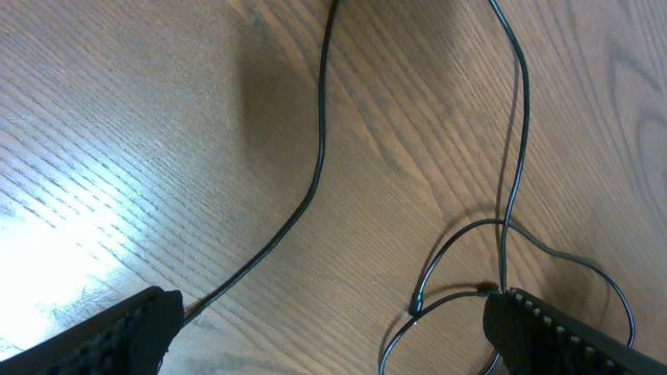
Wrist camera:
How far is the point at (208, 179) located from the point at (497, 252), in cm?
about 28.3 centimeters
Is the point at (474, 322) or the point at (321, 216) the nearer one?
the point at (321, 216)
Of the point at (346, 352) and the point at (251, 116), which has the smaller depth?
the point at (251, 116)
